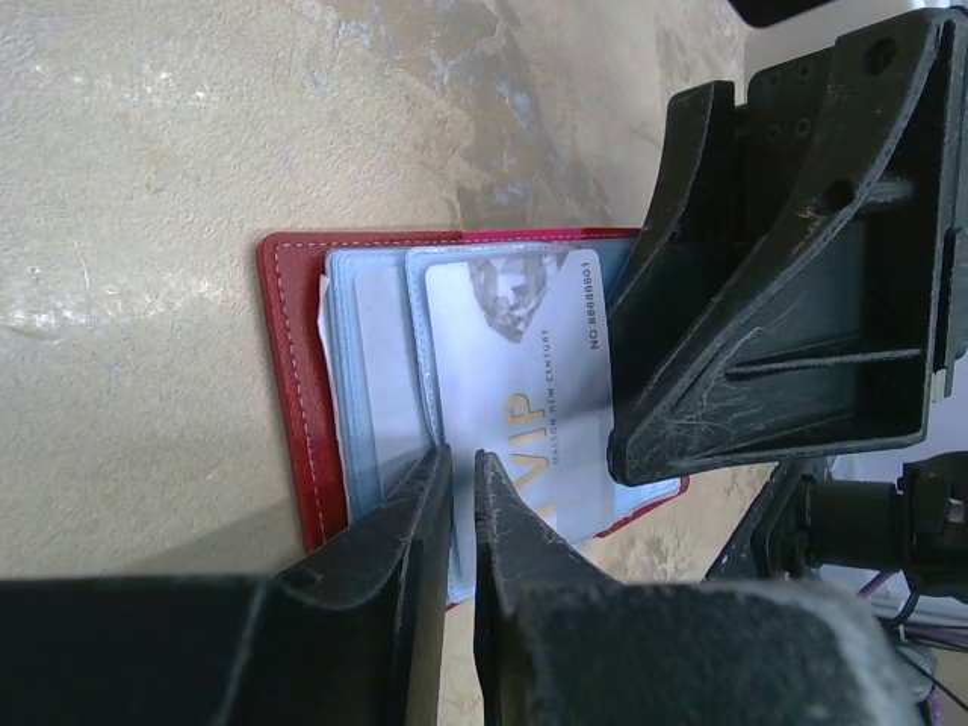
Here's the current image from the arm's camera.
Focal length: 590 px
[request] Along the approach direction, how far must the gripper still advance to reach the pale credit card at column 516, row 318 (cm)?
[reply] 3
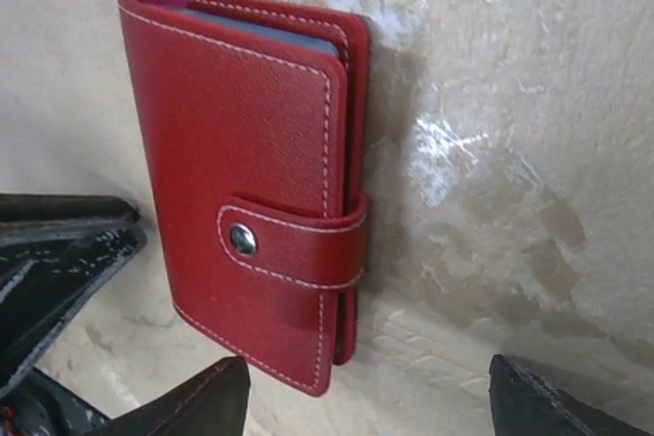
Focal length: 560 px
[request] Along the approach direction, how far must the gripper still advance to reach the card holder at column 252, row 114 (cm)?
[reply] 3
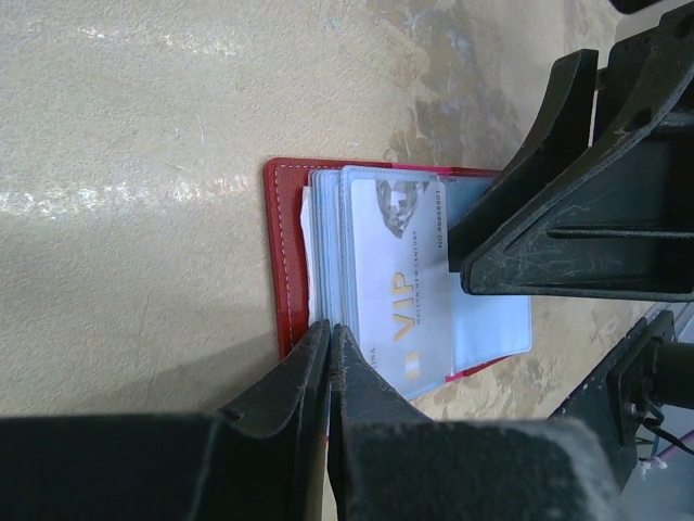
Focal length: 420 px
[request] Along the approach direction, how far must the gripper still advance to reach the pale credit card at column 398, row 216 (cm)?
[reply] 4
